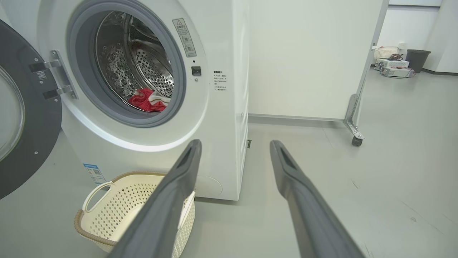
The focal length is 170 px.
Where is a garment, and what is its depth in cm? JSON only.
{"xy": [145, 100], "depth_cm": 54.6}
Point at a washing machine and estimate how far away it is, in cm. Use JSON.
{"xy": [99, 53], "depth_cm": 48.9}
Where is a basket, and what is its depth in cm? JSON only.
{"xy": [102, 222], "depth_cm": 48.4}
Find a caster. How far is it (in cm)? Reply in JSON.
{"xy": [356, 142], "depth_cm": 86.7}
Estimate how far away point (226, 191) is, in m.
0.579
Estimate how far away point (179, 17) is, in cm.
35.0
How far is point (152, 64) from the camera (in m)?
0.743
